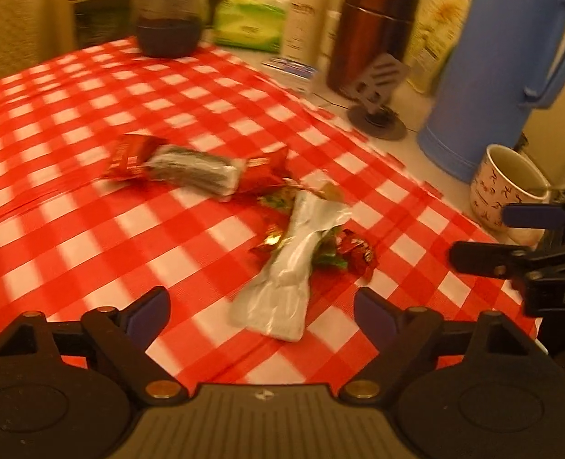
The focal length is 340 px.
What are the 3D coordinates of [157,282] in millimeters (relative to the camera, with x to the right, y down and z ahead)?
(-89, 39, 229)

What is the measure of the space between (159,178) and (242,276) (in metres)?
0.12

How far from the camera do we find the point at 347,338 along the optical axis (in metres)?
0.23

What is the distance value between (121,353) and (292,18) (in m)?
0.53

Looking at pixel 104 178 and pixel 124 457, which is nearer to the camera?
pixel 124 457

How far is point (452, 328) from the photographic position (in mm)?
90

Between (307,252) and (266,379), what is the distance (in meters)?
0.09

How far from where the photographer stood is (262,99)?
415 mm

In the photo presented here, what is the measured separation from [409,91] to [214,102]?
36.2 centimetres

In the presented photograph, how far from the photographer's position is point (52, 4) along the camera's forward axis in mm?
774

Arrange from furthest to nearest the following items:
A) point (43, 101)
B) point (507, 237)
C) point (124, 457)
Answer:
point (43, 101), point (507, 237), point (124, 457)

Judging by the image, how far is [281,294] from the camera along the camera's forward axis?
0.22 meters

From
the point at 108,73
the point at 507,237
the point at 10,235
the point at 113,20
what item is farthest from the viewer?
the point at 113,20

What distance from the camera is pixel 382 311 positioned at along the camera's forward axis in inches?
4.55

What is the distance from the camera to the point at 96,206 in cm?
26.3

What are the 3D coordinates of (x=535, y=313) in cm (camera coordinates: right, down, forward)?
(11.4, 4.0, 11.8)

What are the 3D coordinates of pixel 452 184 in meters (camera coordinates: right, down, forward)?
(0.209, -0.053, 0.379)

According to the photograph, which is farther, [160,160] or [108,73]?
[108,73]

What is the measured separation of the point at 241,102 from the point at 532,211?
34.5 cm

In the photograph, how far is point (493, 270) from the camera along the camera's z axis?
157mm

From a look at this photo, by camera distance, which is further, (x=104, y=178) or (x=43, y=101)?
(x=43, y=101)

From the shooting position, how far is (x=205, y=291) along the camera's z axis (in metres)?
0.23

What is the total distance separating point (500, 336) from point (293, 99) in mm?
401
